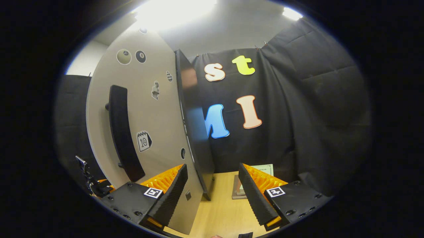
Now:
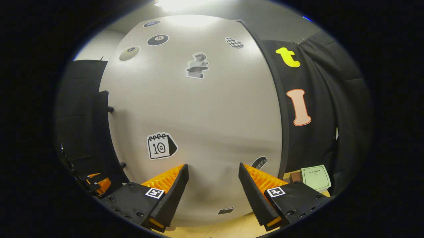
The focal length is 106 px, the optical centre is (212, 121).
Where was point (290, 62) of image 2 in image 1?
[244, 70]
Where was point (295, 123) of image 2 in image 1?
[245, 126]
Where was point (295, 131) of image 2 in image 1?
[246, 133]
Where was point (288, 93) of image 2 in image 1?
[237, 100]
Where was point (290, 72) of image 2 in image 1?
[242, 80]
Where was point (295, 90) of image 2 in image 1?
[245, 97]
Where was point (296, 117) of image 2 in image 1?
[245, 121]
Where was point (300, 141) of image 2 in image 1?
[252, 141]
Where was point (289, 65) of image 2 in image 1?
[243, 73]
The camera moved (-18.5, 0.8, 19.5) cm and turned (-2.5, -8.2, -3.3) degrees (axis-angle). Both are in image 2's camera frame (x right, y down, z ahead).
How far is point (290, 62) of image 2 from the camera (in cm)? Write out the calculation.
In image 1: (244, 70)
Lens distortion: too large to triangulate
Depth ≈ 51.7 cm
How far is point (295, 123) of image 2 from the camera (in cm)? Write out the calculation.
In image 1: (245, 126)
Lens distortion: too large to triangulate
Depth ≈ 52.9 cm
